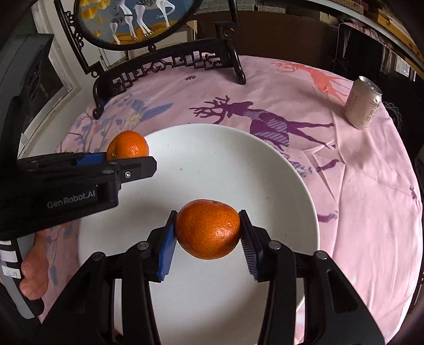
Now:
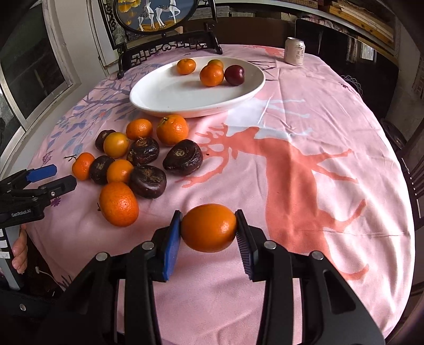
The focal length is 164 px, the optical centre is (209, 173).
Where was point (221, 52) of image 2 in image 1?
[244, 80]
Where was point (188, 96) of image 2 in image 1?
hidden
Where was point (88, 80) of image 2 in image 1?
[89, 83]
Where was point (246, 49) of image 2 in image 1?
[283, 74]
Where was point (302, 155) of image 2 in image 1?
out of view
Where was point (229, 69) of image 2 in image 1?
hidden
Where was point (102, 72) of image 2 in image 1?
hidden
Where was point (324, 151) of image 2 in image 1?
out of view
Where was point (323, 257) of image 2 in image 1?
on the gripper
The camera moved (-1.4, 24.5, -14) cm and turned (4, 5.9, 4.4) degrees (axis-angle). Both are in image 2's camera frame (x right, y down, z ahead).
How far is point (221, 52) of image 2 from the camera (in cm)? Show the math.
In image 1: (244, 80)
Lens distortion: too large to triangulate
Depth by eye: about 45.1 cm
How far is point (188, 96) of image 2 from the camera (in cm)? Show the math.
In image 1: hidden, so can't triangulate
Depth by eye: about 26.6 cm
